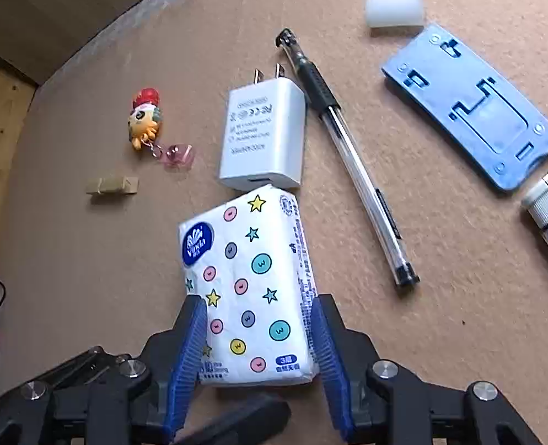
> Say the depth of the spot at pixel (268, 166).
The z-distance from the camera to the spot at pixel (268, 166) is 13.9 centimetres.
> how far behind the spot at pixel (417, 378), depth-wise, is the spot at pixel (108, 9)?
The spot at pixel (108, 9) is more remote from the camera than the spot at pixel (417, 378) by 24.7 centimetres.
> how far the spot at pixel (530, 220) from the spot at pixel (417, 378)
The real-world distance between the spot at pixel (530, 220) and the spot at pixel (417, 378) is approximately 7.5 centimetres.
> Depth of the spot at pixel (530, 220) from the viewer?
The spot at pixel (530, 220) sits 10.0 centimetres from the camera.
> between the spot at pixel (216, 410) and the spot at pixel (494, 314) which is further from camera
As for the spot at pixel (216, 410) and the spot at pixel (494, 314), the farther away is the spot at pixel (216, 410).
